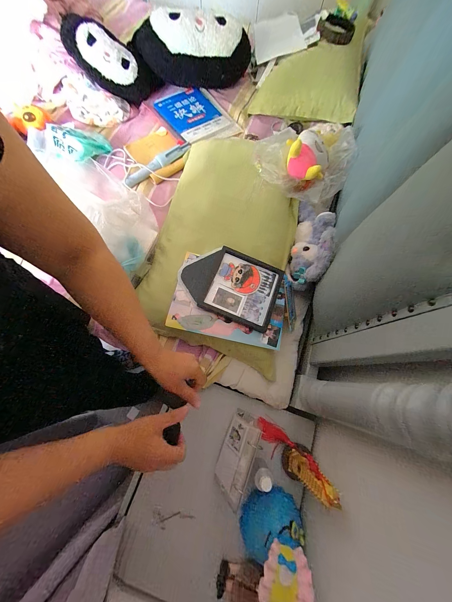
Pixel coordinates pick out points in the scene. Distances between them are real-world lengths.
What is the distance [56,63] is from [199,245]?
984mm

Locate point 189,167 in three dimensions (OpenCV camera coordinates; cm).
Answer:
(-12.2, -44.6, 72.9)

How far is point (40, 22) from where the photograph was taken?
0.826 m

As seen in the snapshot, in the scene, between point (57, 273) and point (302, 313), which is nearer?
point (57, 273)

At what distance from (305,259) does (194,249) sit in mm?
283

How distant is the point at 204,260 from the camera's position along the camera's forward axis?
0.535 meters

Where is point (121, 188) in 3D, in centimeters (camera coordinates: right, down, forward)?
(-25.8, -27.8, 54.3)

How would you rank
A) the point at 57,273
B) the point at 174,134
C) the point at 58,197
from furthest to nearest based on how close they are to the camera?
the point at 174,134, the point at 57,273, the point at 58,197

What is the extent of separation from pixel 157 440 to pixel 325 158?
0.775 meters

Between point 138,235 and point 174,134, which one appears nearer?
point 138,235

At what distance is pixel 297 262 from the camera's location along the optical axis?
565mm

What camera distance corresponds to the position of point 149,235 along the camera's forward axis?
55.8 centimetres

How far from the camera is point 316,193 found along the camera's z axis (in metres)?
0.591

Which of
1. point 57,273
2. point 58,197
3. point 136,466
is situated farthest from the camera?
point 136,466

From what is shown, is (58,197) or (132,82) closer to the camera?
(58,197)

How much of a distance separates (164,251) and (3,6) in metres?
1.217

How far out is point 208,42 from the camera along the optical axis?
942mm

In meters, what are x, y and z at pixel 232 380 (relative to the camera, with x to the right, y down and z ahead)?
(0.018, 0.205, 0.568)

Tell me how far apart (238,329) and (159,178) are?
57.7cm

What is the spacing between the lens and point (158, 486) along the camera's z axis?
0.542 metres

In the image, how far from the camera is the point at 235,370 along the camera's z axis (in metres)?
0.566

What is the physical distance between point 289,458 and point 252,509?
13.9cm

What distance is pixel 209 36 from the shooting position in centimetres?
90.4
